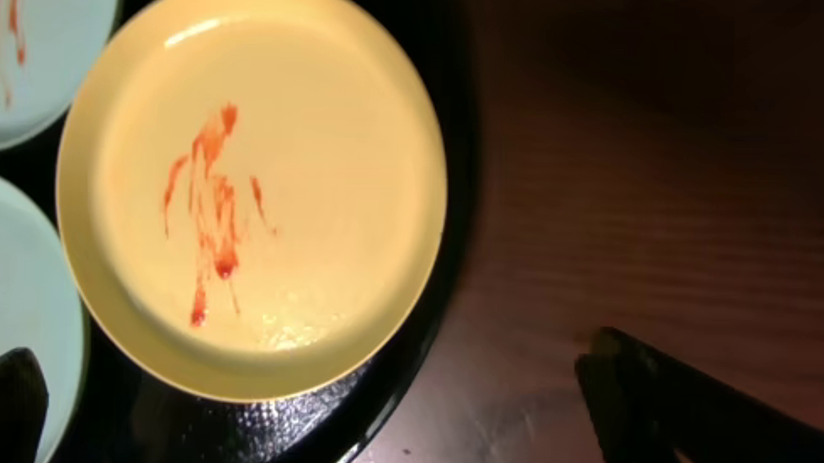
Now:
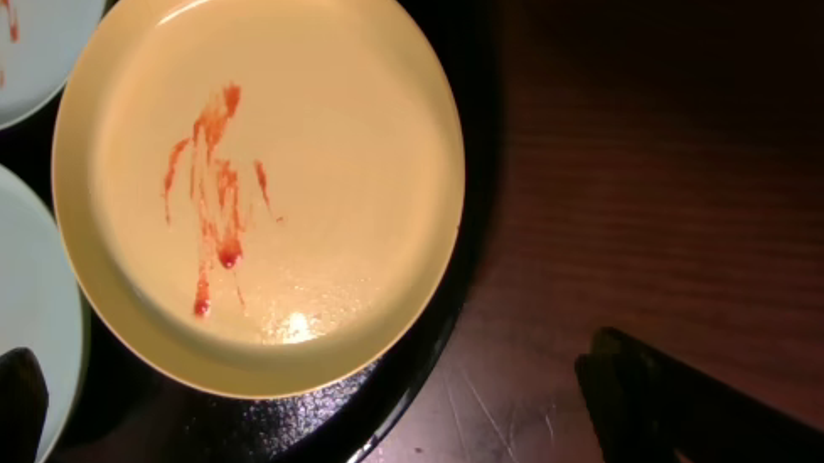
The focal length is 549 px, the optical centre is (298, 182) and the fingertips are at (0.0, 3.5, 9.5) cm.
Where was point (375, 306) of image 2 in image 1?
[363, 312]
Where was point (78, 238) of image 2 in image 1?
[80, 251]
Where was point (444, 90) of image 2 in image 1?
[429, 110]
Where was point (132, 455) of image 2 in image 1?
out of view
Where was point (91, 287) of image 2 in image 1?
[93, 298]
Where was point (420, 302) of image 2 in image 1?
[405, 308]
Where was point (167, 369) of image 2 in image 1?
[166, 376]
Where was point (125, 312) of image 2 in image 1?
[125, 322]
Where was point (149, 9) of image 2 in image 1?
[151, 35]
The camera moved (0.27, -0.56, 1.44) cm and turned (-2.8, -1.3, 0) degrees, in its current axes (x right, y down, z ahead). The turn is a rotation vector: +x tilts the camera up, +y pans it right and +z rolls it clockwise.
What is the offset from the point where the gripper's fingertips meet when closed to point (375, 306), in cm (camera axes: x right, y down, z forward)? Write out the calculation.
In image 1: (363, 312)
Lens distortion: small
Without the rotation = (363, 312) rotated by (2.8, 1.3, 0) degrees = (375, 284)
Shift in y = 284 - 306 = -22 px
Pixels from centre = 284 - 182 = 102 px
Depth = (focal length * move down - pixels from centre * move ahead) / shift = (549 * (-0.56) - 102 * 1.44) / (-22) = (-307.44 - 146.88) / (-22) = -454.32 / (-22) = 20.7 cm
Right of the camera = (x - centre x) * depth / focal length = (375 - 298) * 20.7 / 549 = 2.9 cm
Down from the camera = (y - centre y) * depth / focal length = (306 - 182) * 20.7 / 549 = 4.7 cm
From the fingertips = (right, down, depth) - fingertips = (2.9, 4.7, 20.7) - (0.0, 3.5, 9.5) = (2.9, 1.2, 11.2) cm
Between the fingers? no
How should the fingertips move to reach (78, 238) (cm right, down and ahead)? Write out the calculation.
In image 1: (80, 251)
Lens distortion: small
Without the rotation = (80, 251) rotated by (2.8, 1.3, 0) degrees = (95, 223)
Shift in x = 95 - 78 = 17 px
Pixels from centre = 95 - 298 = -203 px
Depth = (focal length * move right - pixels from centre * move ahead) / shift = (549 * 0.27 - (-203) * 1.44) / 17 = (148.23 - (-292.32)) / 17 = 440.55 / 17 = 25.9 cm
Right of the camera = (x - centre x) * depth / focal length = (78 - 298) * 25.9 / 549 = -10.4 cm
Down from the camera = (y - centre y) * depth / focal length = (238 - 182) * 25.9 / 549 = 2.6 cm
From the fingertips = (right, down, depth) - fingertips = (-10.4, 2.6, 25.9) - (0.0, 3.5, 9.5) = (-10.4, -0.9, 16.4) cm
Between the fingers? no
